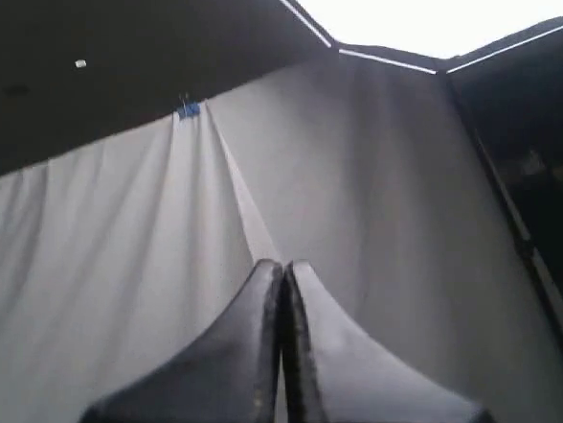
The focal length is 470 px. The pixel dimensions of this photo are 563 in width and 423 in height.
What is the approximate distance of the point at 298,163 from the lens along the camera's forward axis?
3.718 feet

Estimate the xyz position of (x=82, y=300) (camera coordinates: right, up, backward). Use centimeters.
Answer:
(-46.2, -20.6, -111.5)

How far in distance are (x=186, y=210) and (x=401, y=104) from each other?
23.51 inches

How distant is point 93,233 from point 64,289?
144 millimetres

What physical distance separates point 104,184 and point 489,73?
116.3 centimetres

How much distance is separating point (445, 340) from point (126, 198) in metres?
0.81

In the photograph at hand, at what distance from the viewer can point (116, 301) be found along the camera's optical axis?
3.580 feet

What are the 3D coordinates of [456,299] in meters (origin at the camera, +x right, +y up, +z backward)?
(0.383, -0.192, -1.057)

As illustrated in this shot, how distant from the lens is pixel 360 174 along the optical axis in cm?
112.8

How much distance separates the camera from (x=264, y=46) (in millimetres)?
1065

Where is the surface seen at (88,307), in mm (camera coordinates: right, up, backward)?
(-444, -220, -1105)

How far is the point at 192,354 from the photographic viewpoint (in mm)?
73

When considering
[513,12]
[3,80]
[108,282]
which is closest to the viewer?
[513,12]

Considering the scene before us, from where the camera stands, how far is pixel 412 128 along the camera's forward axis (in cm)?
116.4

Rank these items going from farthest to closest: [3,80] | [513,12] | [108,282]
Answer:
[108,282], [3,80], [513,12]

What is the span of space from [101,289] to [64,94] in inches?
18.14

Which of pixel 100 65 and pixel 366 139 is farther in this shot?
pixel 366 139

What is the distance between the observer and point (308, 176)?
112.1 centimetres

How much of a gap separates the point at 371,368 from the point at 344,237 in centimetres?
102.8

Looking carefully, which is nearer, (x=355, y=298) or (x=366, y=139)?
(x=355, y=298)

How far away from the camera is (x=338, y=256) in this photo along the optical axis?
1078 mm

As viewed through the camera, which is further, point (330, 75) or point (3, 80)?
point (330, 75)

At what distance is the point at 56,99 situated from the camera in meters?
1.10
